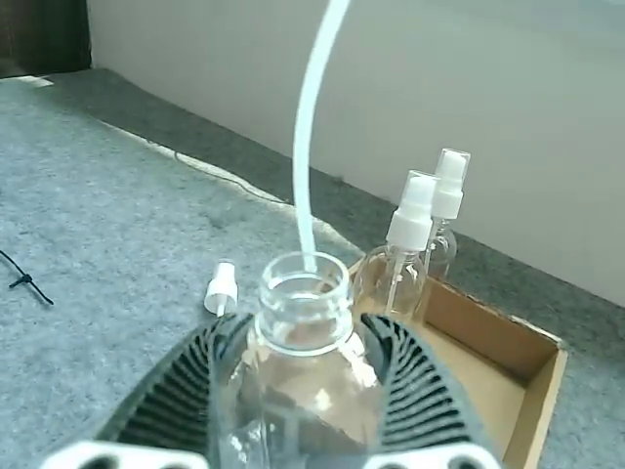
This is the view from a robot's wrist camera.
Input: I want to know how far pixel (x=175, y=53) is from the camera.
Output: 59.4 cm
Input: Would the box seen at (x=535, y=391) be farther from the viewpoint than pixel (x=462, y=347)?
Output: no
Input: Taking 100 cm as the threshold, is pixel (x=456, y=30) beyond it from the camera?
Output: no
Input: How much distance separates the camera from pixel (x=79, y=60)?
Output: 67.1 cm
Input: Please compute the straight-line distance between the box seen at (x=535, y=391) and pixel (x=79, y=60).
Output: 73.5 cm
